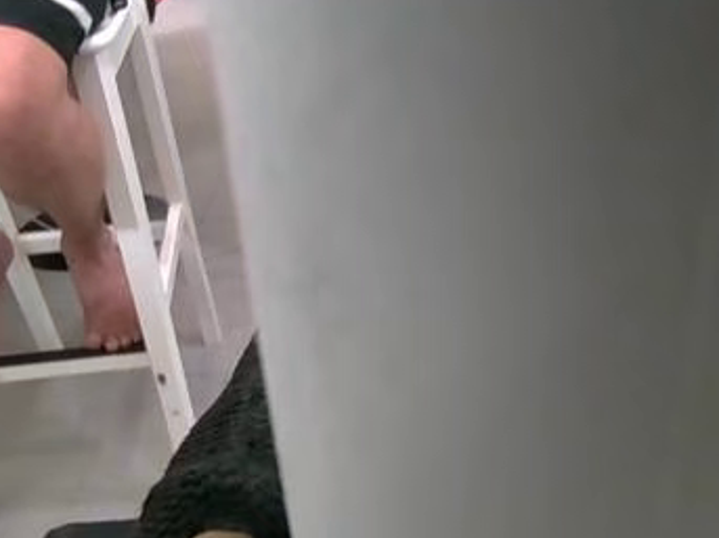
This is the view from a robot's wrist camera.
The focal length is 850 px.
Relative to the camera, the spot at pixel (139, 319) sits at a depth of 1049 millimeters.
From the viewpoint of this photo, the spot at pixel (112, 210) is 977 millimeters away.
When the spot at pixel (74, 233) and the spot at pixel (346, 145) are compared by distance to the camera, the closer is the spot at pixel (346, 145).
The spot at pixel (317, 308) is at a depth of 57 millimeters.
